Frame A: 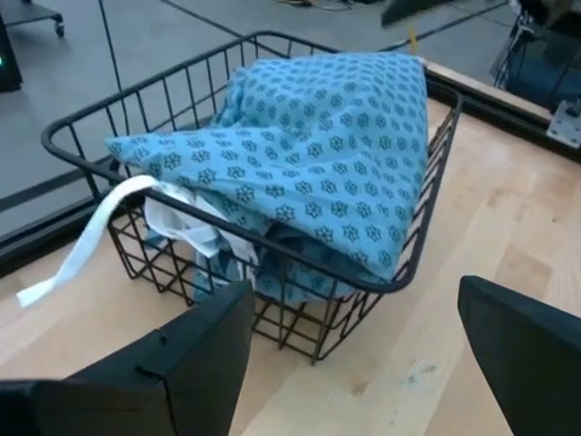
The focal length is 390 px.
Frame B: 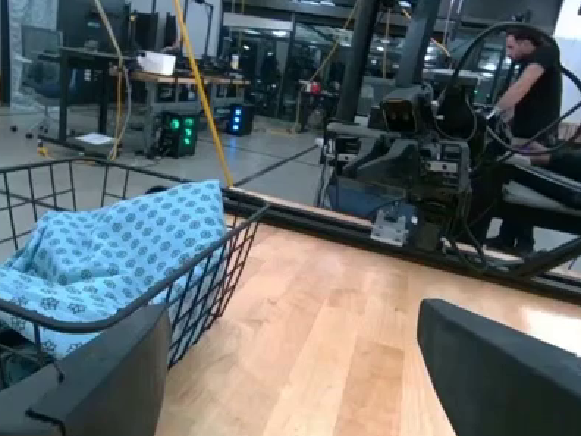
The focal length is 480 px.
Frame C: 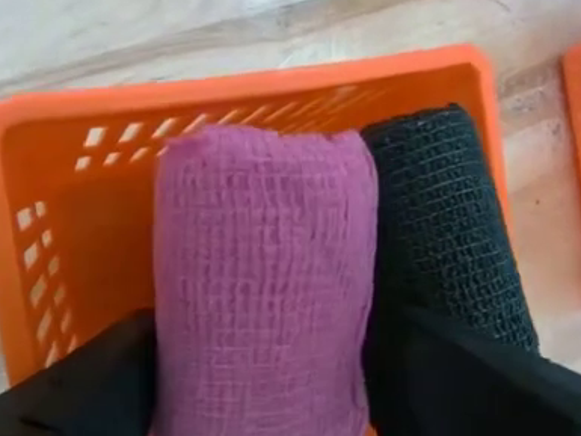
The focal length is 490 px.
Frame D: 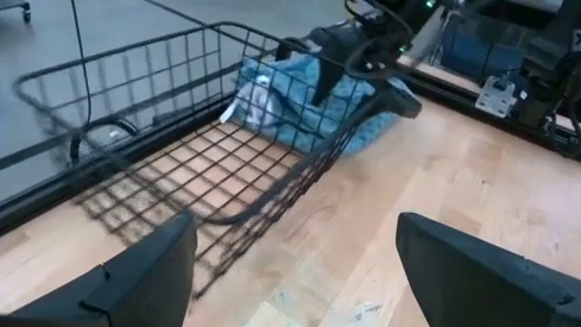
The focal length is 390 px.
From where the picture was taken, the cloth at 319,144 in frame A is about 9.9 in away.
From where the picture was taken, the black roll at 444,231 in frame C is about 4.3 in away.
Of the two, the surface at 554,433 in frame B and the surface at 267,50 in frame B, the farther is the surface at 267,50 in frame B.
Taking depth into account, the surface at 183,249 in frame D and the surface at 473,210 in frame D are 18.5 in apart.
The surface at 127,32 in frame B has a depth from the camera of 169.9 in.
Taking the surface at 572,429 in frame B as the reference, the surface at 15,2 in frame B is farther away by 177.1 in.
